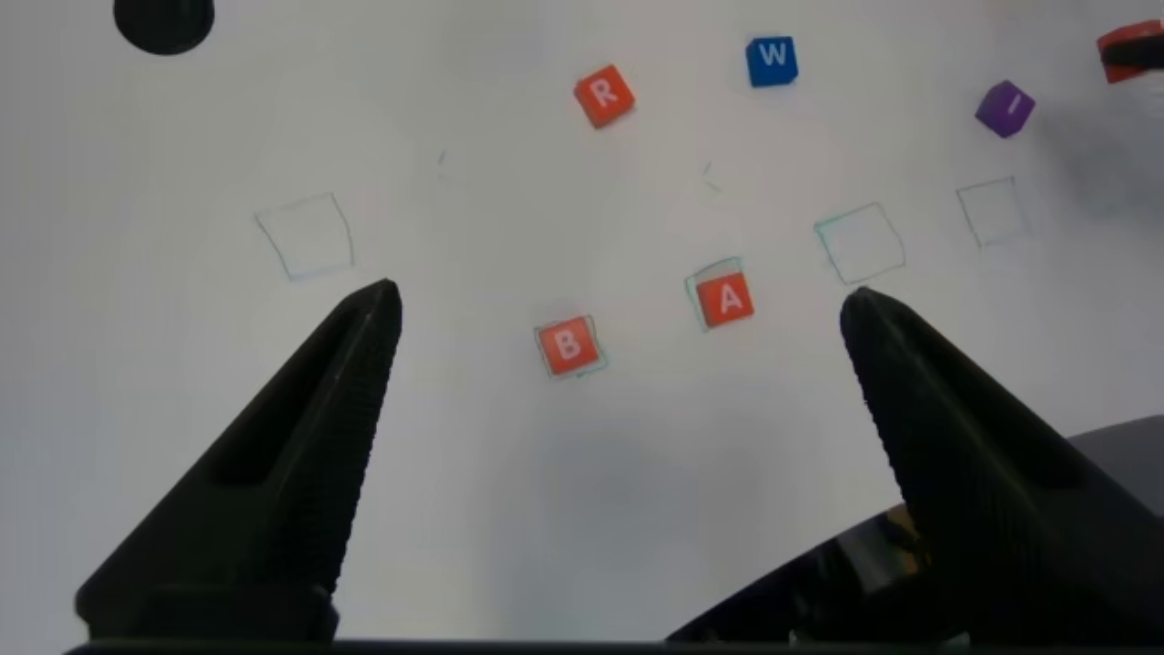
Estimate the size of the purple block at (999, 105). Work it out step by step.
True span ≈ 3.5 cm
Opposite edges: (986, 95), (1024, 123)
Apparent span = √((1024 − 986)² + (123 − 95)²) = 47 px
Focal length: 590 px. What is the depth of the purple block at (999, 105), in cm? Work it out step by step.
Distance = focal length × true span ÷ apparent span = 590 × 3.5 ÷ 47 = 43.9 cm
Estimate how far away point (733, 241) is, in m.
0.414
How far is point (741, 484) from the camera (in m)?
0.400
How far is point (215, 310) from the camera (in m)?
0.362
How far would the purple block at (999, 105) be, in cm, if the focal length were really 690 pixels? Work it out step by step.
Distance = focal length × true span ÷ apparent span = 690 × 3.5 ÷ 47 = 51.4 cm
